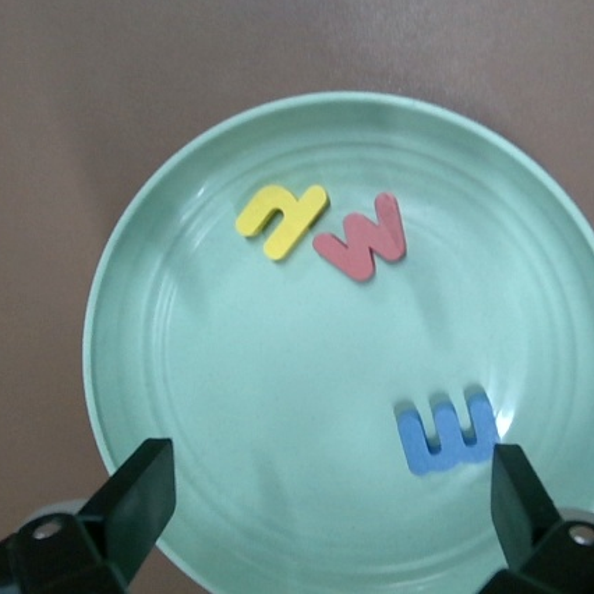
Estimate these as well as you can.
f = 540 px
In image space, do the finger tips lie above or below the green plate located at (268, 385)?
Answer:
Below
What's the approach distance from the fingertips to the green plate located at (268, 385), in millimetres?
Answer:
56
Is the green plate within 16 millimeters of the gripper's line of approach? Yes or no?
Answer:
No
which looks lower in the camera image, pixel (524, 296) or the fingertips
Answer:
The fingertips
